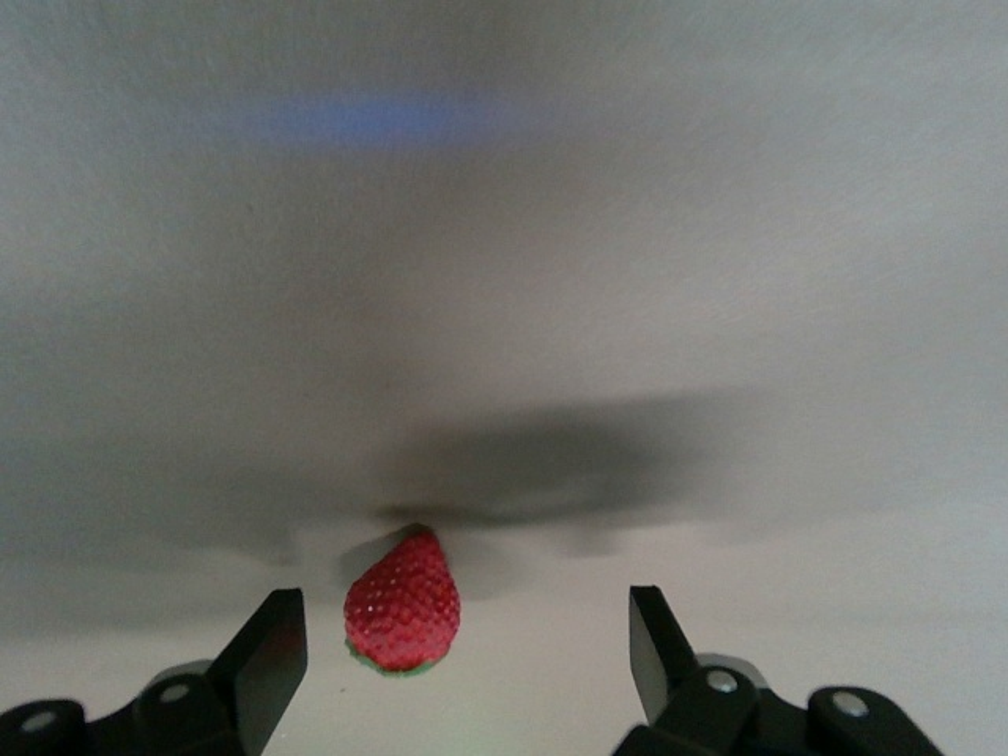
1. How wide is the red strawberry, so I know how far to open the claw in millimetres? No need to be exact.
30 millimetres.
2. What is the distance between the camera and the red strawberry in millimetres? No need to be exact.
157 millimetres.
